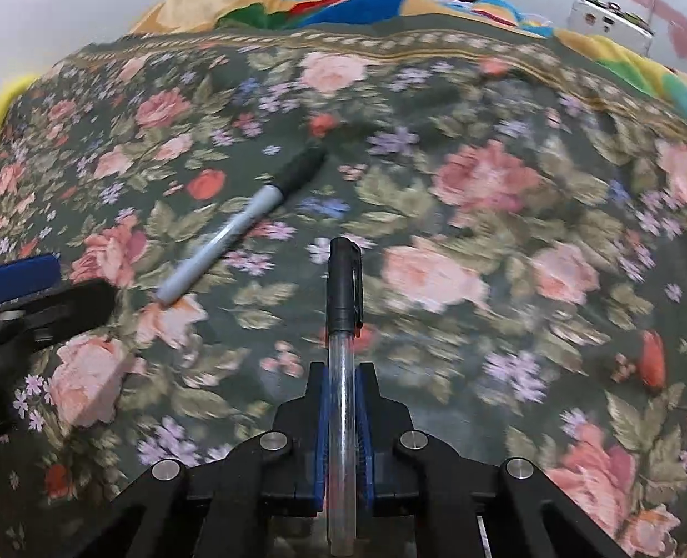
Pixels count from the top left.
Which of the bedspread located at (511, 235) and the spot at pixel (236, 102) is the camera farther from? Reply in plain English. That's the spot at pixel (236, 102).
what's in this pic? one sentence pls A black gripper is holding a clear pen with a black cap over a dark floral cloth, with a grey, black-capped marker lying nearby.
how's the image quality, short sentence It's a bit soft and grainy, but the main objects are easy to make out.
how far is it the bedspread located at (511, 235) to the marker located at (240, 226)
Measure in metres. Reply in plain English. About 0.134 m.
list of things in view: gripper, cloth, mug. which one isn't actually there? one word Mug
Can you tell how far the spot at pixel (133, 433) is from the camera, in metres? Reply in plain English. That's 0.109 m.
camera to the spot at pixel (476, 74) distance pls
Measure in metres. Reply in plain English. The spot at pixel (476, 74) sits about 0.176 m away.
